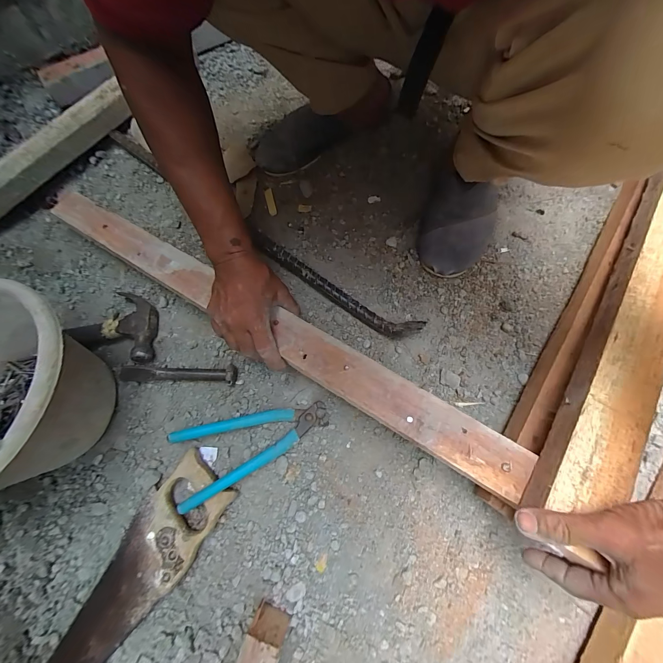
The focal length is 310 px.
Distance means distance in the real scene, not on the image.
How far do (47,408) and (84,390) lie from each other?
75mm

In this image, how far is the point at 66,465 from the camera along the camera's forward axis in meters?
0.455

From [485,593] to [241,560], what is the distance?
12.00 inches

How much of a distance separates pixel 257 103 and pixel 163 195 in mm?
282

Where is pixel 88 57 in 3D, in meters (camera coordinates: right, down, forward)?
(-0.490, -0.552, 0.618)

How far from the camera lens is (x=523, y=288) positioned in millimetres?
478

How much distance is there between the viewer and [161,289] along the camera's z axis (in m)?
0.527

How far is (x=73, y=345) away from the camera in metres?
0.362

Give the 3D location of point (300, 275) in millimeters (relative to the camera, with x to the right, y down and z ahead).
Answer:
(-51, -91, 495)

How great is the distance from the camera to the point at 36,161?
1.726 feet

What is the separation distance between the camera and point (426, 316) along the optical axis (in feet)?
1.572

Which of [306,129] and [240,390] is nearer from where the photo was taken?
[240,390]

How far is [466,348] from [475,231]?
0.602ft

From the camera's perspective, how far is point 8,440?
29.7 cm

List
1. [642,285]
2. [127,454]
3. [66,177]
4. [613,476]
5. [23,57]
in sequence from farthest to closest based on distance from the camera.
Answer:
[23,57] > [66,177] > [127,454] > [642,285] > [613,476]

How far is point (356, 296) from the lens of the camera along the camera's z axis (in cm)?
49.3

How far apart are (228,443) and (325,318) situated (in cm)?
23.2

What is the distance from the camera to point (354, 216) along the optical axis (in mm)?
548

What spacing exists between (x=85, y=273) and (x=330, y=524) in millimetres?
588

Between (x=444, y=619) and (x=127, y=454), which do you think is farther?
(x=127, y=454)

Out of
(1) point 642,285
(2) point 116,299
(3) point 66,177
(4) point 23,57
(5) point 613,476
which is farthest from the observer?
(4) point 23,57

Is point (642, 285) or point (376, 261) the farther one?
point (376, 261)

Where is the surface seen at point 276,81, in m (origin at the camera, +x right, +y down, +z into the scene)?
(-0.116, -0.531, 0.649)
